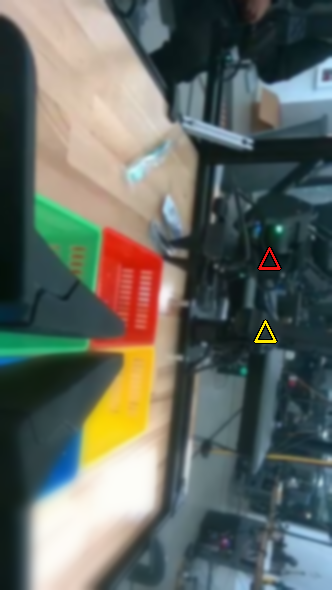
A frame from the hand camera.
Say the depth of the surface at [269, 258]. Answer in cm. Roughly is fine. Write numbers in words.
Fifty-five centimetres
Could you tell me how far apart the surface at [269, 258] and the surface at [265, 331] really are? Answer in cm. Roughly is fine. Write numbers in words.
Eighteen centimetres
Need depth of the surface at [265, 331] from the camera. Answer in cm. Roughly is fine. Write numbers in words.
Sixty-eight centimetres
